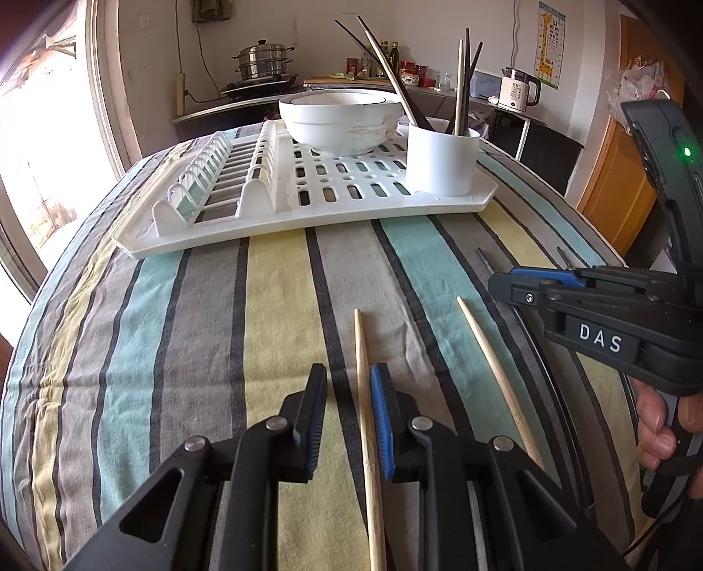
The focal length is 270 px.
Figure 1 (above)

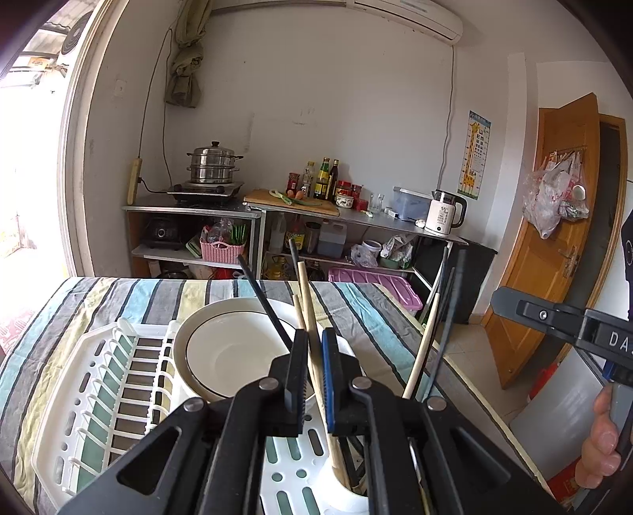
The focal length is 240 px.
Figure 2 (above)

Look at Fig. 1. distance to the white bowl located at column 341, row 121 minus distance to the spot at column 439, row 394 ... 11 cm.
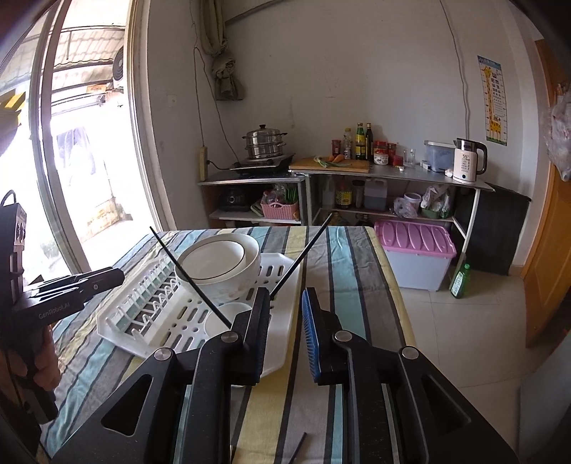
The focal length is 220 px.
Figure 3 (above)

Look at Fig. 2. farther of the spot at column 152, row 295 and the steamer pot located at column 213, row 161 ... The steamer pot located at column 213, row 161.
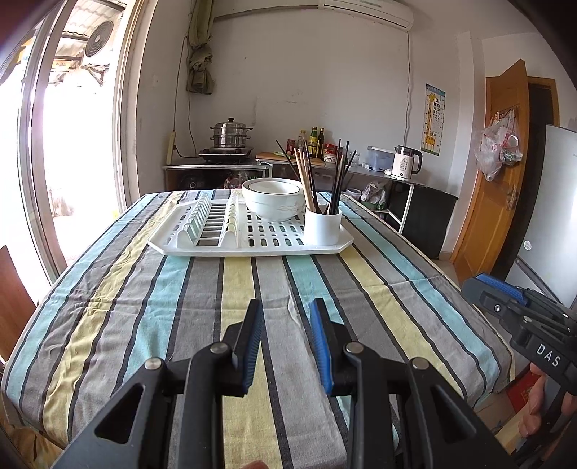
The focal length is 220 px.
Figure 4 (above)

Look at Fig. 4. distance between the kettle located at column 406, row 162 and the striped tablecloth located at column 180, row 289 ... 153 cm.
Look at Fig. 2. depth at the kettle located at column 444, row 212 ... 111 cm.
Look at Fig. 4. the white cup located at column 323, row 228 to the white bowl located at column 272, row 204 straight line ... 12 cm.
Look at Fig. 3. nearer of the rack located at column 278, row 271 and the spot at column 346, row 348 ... The spot at column 346, row 348.
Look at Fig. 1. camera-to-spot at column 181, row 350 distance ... 14 cm.
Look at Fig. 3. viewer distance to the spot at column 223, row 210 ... 156 cm.
